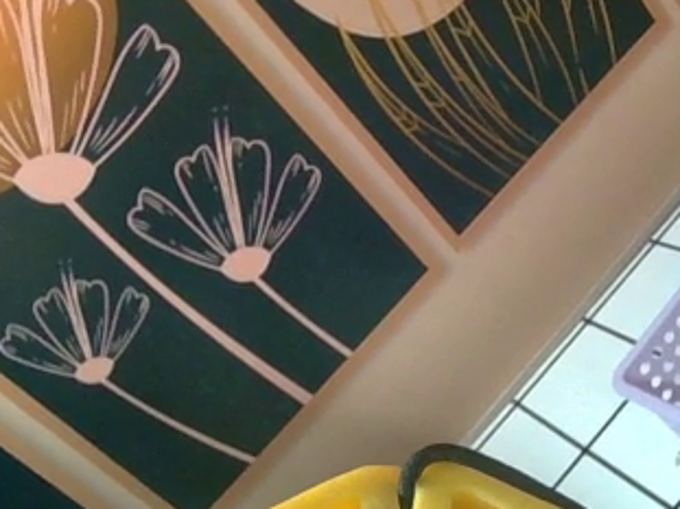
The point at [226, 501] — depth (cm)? The depth is 78.0 centimetres.
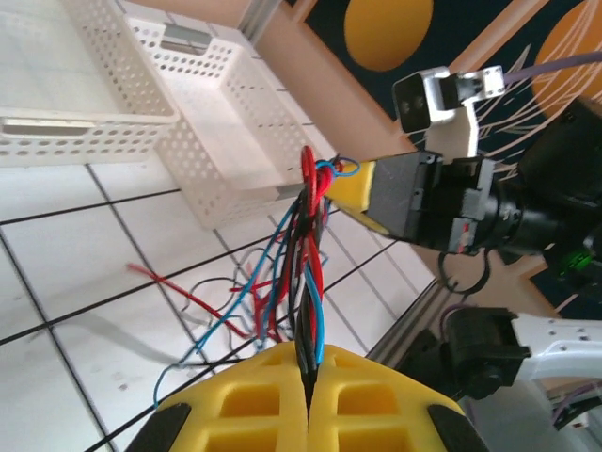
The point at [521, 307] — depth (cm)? The depth is 70.2 centimetres.
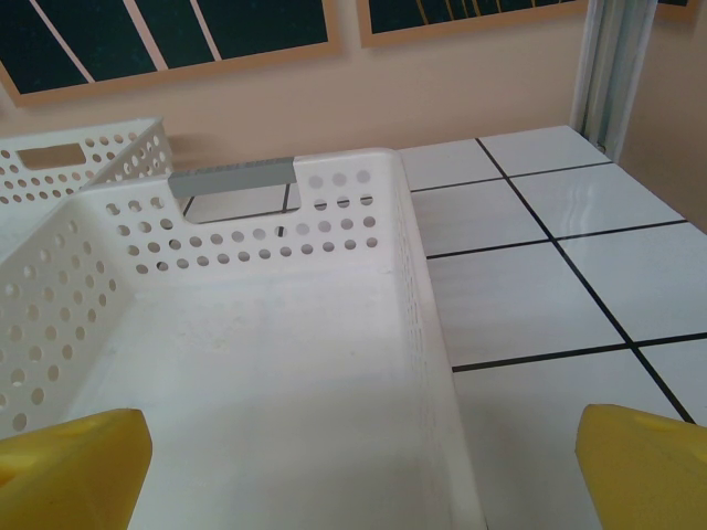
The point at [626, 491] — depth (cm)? The depth is 7.8 centimetres.
